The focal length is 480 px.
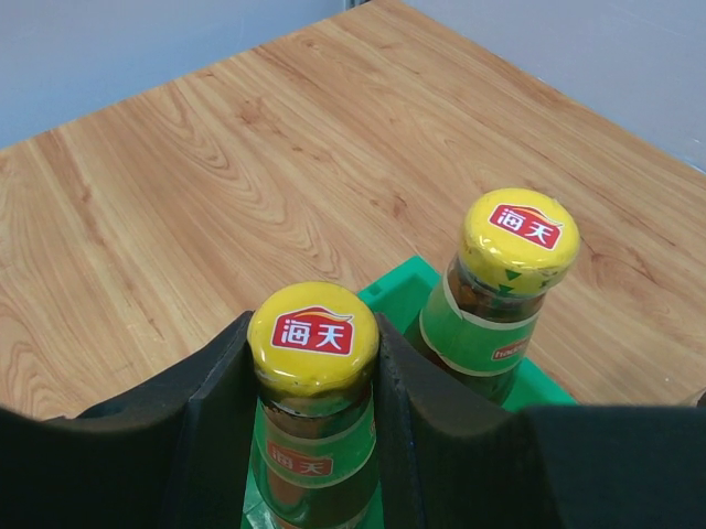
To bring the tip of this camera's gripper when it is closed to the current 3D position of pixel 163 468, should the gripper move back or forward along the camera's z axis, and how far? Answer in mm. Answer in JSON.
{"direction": "back", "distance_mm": 82}

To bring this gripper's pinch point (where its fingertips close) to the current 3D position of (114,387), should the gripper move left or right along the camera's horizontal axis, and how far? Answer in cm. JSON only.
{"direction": "left", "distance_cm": 14.4}

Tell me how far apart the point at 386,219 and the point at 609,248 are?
0.577 feet

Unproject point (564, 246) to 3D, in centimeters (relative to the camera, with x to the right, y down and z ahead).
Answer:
(5.8, -0.5, 13.4)

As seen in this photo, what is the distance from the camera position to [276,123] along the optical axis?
461 millimetres

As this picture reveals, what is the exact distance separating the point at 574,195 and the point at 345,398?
36.3cm

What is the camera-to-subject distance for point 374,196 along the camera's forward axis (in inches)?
16.05

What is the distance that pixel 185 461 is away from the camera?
7.5cm

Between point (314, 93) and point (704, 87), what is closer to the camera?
point (704, 87)

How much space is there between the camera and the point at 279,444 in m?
0.132

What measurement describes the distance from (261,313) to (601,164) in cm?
41.4

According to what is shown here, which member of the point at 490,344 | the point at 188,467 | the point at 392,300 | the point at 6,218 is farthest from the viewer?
the point at 6,218

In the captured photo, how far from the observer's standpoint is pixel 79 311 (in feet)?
1.099

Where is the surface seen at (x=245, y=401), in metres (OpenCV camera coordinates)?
(-0.027, 0.034, 0.118)

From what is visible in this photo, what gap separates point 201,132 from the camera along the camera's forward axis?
1.482 ft

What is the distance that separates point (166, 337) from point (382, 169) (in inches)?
9.11

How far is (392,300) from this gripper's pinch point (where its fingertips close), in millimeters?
118

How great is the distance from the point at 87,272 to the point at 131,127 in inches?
6.87

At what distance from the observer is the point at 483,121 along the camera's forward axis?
46.8cm

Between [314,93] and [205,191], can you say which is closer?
[205,191]

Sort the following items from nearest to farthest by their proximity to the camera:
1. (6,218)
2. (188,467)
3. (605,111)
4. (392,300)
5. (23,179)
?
1. (188,467)
2. (392,300)
3. (6,218)
4. (23,179)
5. (605,111)

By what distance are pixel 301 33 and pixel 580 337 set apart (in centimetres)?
45.3

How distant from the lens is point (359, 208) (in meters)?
0.398

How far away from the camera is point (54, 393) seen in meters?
0.299

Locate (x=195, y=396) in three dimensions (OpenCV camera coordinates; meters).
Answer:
(-0.028, 0.023, 0.083)

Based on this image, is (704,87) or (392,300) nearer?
(392,300)

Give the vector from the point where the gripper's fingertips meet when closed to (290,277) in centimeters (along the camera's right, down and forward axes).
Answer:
(-3.5, -0.9, 20.8)
